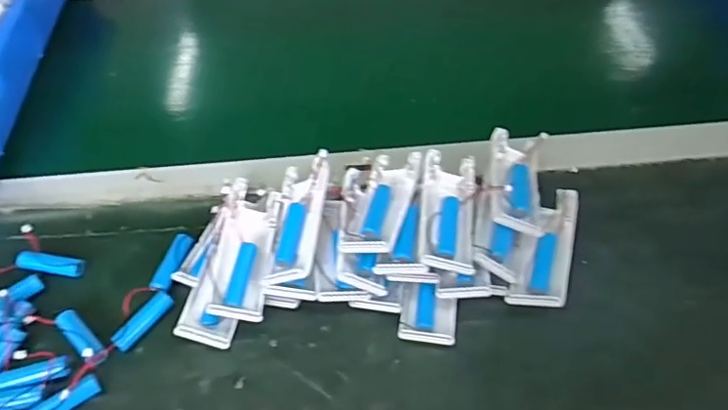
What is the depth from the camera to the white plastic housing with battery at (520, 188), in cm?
46.7
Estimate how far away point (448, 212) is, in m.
0.423
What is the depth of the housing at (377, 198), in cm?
44.1
